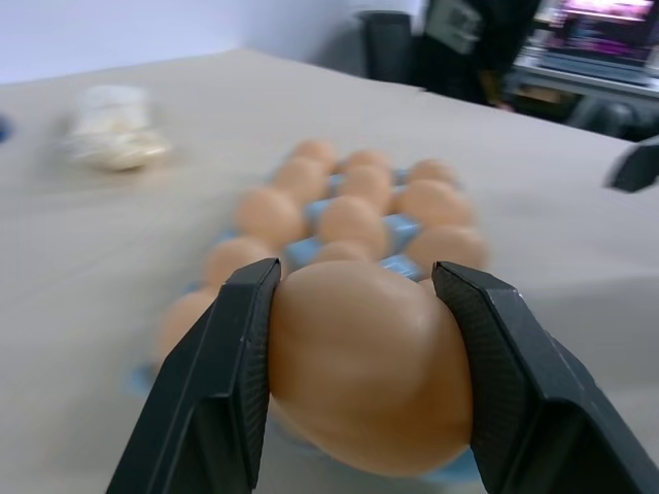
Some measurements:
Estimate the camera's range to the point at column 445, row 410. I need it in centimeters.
The camera is 7.6 centimeters from the point at column 445, row 410.

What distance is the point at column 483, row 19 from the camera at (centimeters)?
88.4 centimeters, roughly.

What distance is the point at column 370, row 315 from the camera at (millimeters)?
Roughly 81 millimeters.

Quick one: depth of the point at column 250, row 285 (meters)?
Maybe 0.079 meters.

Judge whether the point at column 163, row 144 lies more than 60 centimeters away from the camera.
nope

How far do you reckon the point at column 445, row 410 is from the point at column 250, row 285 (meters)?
The distance is about 0.044 meters.

